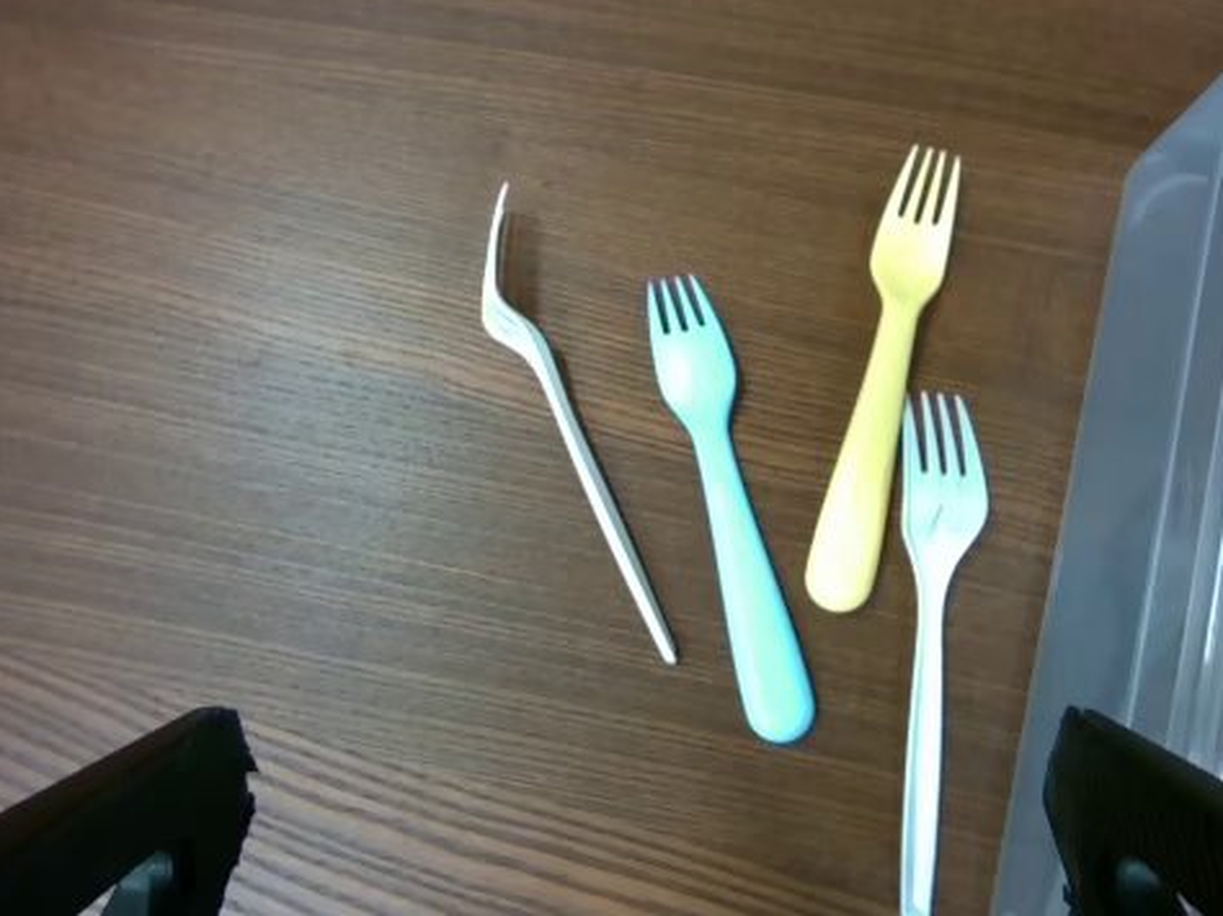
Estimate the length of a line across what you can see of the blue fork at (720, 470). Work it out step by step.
True size ≈ 15.7 cm
Opposite edges: (673, 279), (789, 742)
Apparent size = √((789 - 673)² + (742 - 279)²) = 477 px
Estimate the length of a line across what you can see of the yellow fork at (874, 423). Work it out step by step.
True size ≈ 16.4 cm
Opposite edges: (836, 611), (931, 151)
Apparent size = √((931 - 836)² + (611 - 151)²) = 470 px
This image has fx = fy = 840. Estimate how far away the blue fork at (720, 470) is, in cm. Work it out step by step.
Depth = focal length · true size / apparent size = 840 · 15.7 / 477 = 27.6 cm
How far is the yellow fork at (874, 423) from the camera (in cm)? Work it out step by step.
Depth = focal length · true size / apparent size = 840 · 16.4 / 470 = 29.3 cm
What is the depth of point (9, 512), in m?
0.28
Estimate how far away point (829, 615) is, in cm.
27.2
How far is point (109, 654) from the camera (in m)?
0.27
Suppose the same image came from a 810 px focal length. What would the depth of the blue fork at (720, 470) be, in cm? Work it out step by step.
Depth = focal length · true size / apparent size = 810 · 15.7 / 477 = 26.7 cm
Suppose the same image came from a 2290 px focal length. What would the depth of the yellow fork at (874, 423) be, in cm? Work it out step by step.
Depth = focal length · true size / apparent size = 2290 · 16.4 / 470 = 79.9 cm
